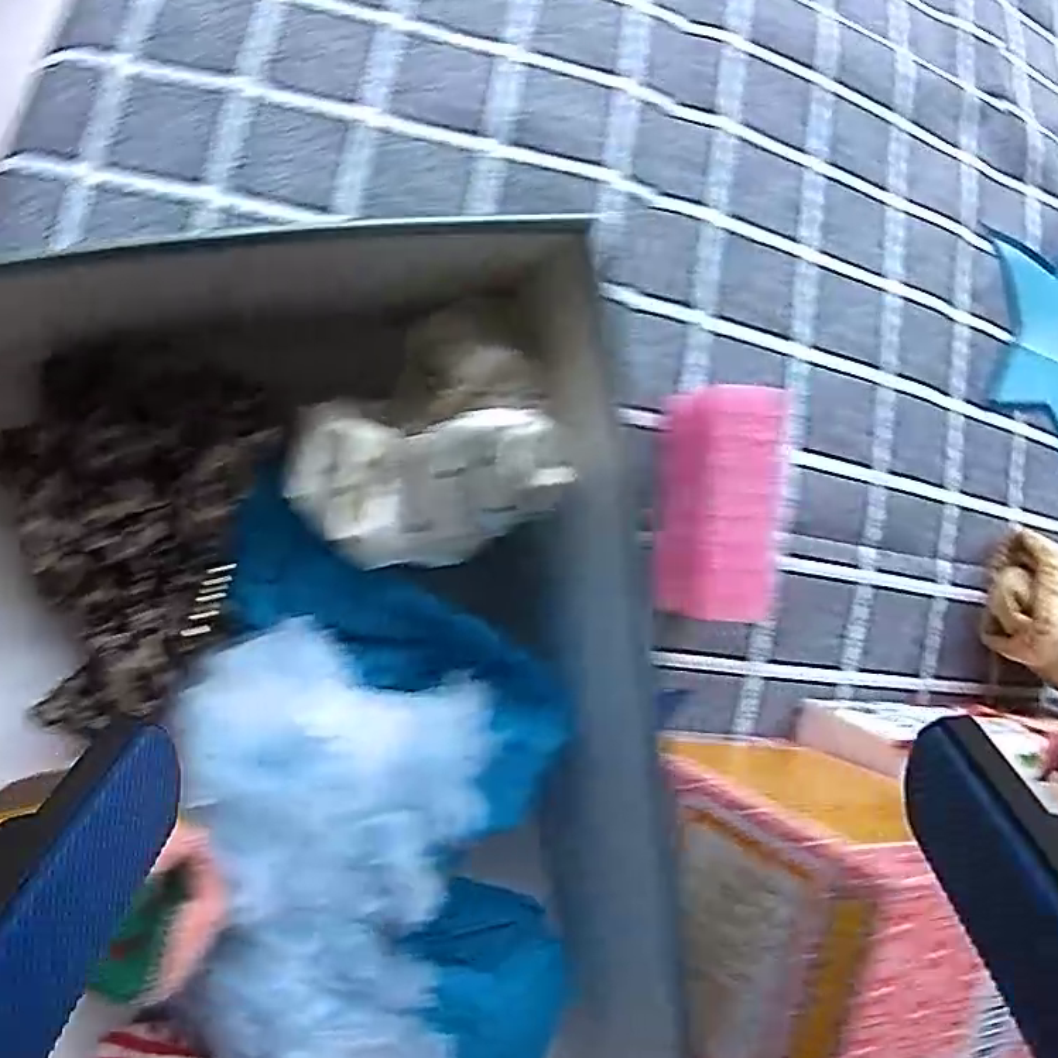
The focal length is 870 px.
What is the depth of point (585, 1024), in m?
0.246
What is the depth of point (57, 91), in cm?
22.8
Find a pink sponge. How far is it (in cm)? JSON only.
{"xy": [722, 435], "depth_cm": 24.5}
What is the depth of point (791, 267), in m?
0.309
